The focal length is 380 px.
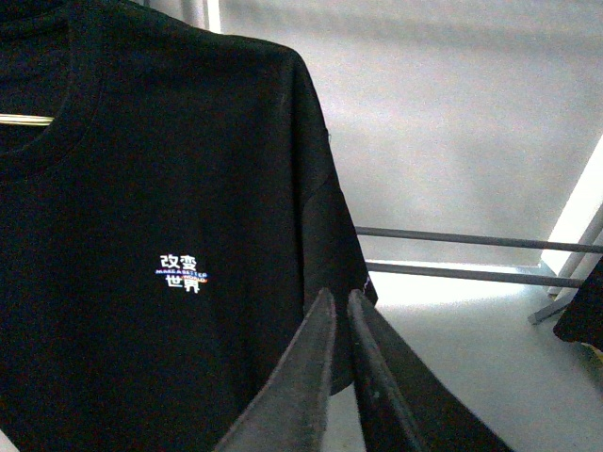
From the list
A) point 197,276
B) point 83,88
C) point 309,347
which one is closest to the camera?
point 309,347

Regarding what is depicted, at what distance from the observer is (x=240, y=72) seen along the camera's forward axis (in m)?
0.270

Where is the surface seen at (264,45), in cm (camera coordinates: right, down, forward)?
(-2.7, -13.6, 27.3)

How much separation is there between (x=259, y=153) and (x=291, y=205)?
0.161ft

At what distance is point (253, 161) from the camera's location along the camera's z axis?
0.292m

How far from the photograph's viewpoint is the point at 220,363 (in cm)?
36.9

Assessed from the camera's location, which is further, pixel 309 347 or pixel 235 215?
pixel 235 215

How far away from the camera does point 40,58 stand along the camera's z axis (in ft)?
0.855

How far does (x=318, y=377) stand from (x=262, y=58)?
25.5 centimetres

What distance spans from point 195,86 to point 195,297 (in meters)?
0.182

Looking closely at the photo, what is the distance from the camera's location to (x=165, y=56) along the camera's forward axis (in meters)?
0.253

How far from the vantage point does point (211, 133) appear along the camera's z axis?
0.278 m

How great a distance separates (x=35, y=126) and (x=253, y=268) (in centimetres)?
19.4

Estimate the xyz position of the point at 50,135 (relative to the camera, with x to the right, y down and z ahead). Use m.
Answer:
(-0.169, -0.065, 0.251)

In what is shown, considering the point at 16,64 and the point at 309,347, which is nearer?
the point at 309,347

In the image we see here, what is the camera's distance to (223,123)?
0.904 feet

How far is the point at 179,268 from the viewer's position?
33.1 centimetres
